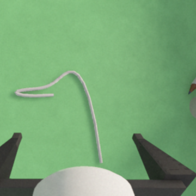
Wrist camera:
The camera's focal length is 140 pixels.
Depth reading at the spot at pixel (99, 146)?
24.5 cm
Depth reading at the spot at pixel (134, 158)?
27.8 cm
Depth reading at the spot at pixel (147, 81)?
31.2 cm
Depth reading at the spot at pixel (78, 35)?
25.7 cm
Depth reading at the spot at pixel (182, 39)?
36.8 cm
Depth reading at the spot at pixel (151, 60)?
32.3 cm
